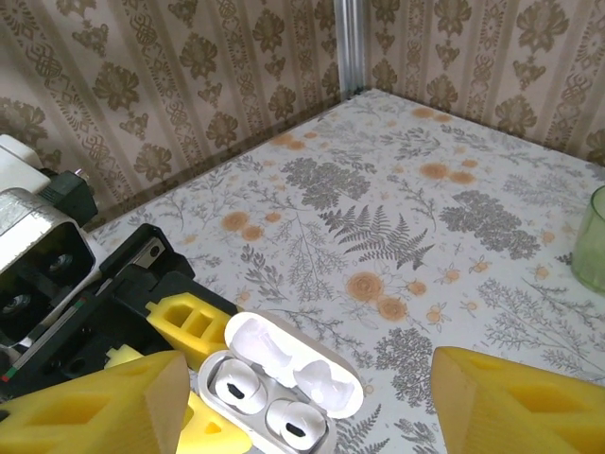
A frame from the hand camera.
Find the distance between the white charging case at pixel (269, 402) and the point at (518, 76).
They're about 24.3 inches apart.
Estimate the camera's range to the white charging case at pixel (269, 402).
5.6 inches, roughly.
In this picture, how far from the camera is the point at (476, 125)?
24.8 inches or so.
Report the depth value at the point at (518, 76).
It's 22.0 inches away.
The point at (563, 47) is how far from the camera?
19.5 inches.
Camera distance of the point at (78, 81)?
Approximately 20.8 inches.
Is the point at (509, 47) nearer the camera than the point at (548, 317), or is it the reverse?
The nearer one is the point at (548, 317).
